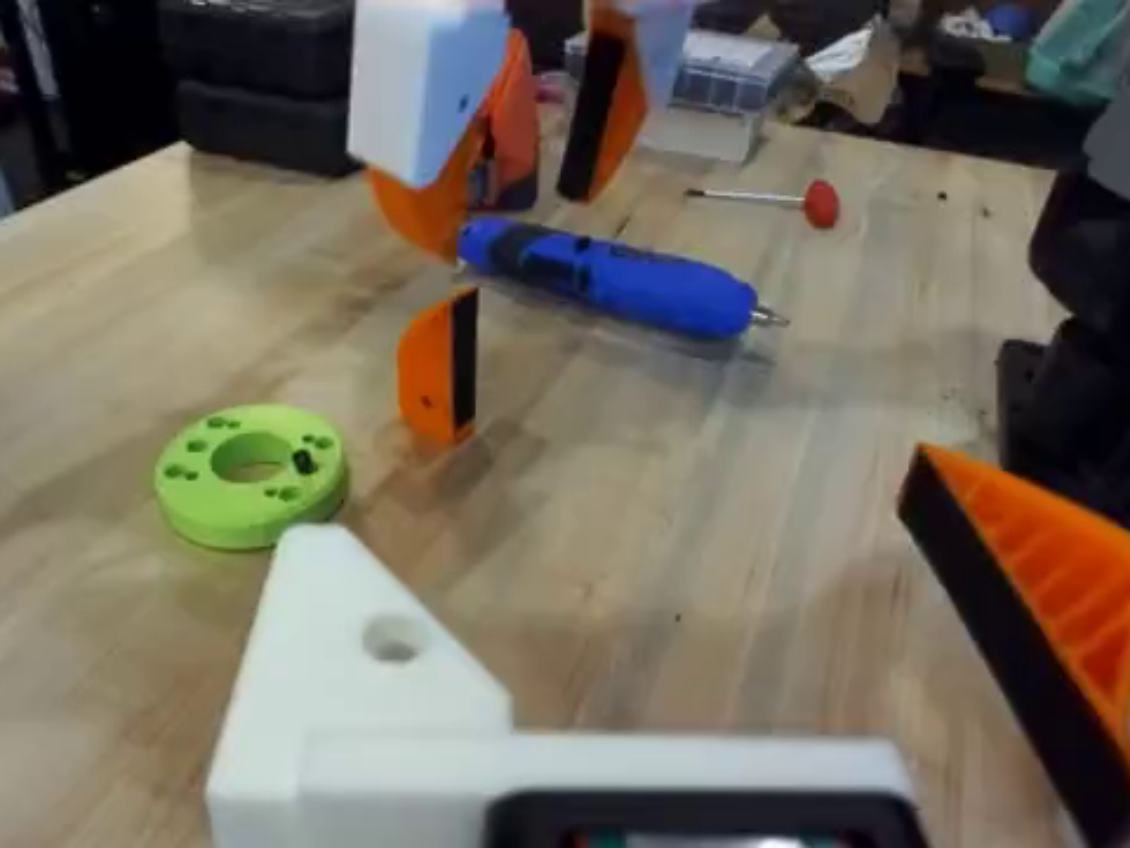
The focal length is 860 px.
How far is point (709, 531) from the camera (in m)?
0.411
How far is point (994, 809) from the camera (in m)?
0.305
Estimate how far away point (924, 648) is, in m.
0.361
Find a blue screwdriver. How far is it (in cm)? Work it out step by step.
Pixel: (672, 293)
Edges: (614, 314), (631, 248)
Size in pixels = sqrt((631 - 614)^2 + (314 - 248)^2) = 68 px
Actual size: about 4.3 cm
Distance = focal length * actual size / size in pixels = 860 * 4.3 / 68 = 54.4 cm
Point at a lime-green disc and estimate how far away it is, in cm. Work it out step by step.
Pixel: (248, 474)
Edges: (154, 477), (347, 477)
Size in pixels = 347 - 154 = 193 px
Actual size: about 8.8 cm
Distance = focal length * actual size / size in pixels = 860 * 8.8 / 193 = 39.2 cm
